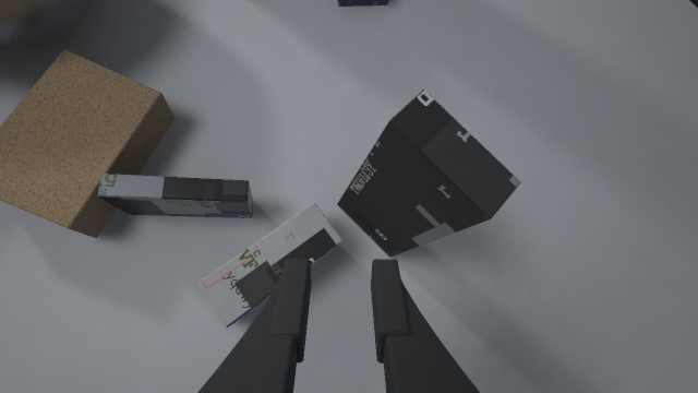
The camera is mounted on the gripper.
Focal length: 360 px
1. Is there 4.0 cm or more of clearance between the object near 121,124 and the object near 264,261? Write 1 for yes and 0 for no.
1
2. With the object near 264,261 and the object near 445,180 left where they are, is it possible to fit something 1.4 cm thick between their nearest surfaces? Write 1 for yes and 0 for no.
1
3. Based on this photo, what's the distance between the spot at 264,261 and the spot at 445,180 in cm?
13.0 cm
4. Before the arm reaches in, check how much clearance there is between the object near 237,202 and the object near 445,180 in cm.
6.7 cm
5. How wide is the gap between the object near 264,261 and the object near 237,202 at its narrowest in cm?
2.4 cm
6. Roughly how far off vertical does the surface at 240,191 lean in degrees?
89 deg
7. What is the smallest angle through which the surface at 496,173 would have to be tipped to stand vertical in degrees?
90 deg
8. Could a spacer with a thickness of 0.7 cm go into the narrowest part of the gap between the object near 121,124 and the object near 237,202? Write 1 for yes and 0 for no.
0
